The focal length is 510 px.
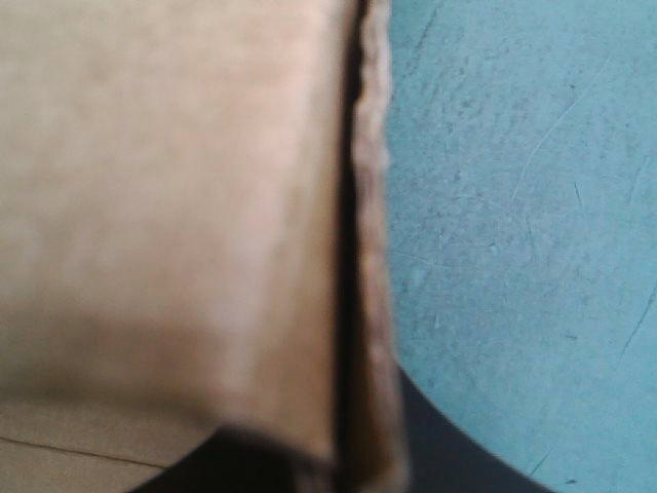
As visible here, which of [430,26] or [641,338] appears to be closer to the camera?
[641,338]

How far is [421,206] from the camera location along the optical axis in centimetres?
24.5

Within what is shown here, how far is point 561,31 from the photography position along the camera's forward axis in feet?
0.86

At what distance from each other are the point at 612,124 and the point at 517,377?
0.13 m

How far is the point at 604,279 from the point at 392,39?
0.16 m

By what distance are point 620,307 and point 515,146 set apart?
86 mm

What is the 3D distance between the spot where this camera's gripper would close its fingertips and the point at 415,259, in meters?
0.12

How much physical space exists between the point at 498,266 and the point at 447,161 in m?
0.06

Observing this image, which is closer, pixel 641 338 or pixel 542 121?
pixel 641 338

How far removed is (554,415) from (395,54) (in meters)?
0.19

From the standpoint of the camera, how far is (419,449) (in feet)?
0.23

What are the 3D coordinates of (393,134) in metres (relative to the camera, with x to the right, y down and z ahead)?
(0.034, -0.045, 0.257)

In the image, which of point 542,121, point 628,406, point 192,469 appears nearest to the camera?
point 192,469

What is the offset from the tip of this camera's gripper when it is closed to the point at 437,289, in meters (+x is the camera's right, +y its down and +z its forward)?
(0.049, -0.002, 0.110)

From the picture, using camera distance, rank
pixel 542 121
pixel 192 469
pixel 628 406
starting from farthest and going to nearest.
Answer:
pixel 542 121 → pixel 628 406 → pixel 192 469

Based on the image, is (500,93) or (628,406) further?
(500,93)

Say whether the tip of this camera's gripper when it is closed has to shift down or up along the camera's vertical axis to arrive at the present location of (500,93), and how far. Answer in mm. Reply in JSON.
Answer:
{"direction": "up", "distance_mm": 97}

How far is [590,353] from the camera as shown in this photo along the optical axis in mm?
218

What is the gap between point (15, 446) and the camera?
8.84 inches

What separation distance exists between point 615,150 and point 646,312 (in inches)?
3.00

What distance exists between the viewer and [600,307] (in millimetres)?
223

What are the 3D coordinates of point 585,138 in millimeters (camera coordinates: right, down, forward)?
(124, -41, 246)

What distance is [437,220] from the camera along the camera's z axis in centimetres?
24.2

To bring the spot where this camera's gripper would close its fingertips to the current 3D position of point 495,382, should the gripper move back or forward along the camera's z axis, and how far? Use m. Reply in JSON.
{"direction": "forward", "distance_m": 0.096}

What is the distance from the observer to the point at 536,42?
0.863 feet

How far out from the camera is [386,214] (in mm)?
245

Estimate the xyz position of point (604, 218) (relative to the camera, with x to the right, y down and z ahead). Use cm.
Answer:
(12.6, -0.2, 23.4)
